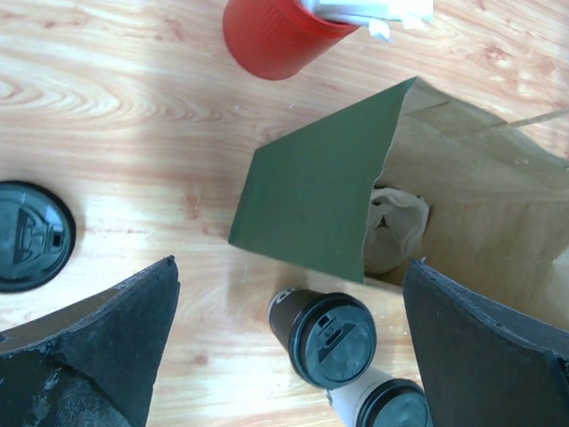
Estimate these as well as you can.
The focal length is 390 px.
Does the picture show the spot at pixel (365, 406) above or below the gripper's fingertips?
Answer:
Below.
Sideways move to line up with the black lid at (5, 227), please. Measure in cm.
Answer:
Left: 23.9 centimeters.
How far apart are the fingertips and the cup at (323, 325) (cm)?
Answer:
21.6 centimeters.
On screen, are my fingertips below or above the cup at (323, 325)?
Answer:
Above.
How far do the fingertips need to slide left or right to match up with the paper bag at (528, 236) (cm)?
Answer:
Right: 20.5 centimeters.
